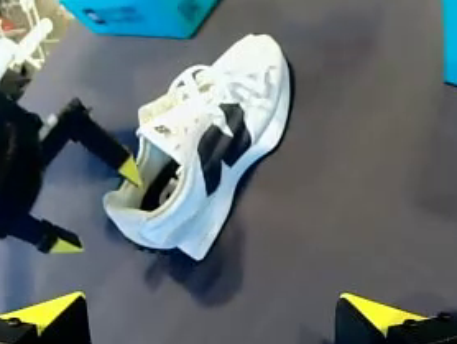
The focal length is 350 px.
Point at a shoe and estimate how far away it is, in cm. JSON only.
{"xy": [221, 116], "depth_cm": 35.3}
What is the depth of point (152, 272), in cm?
41.3
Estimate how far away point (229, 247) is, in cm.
37.4
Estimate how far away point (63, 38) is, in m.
0.907
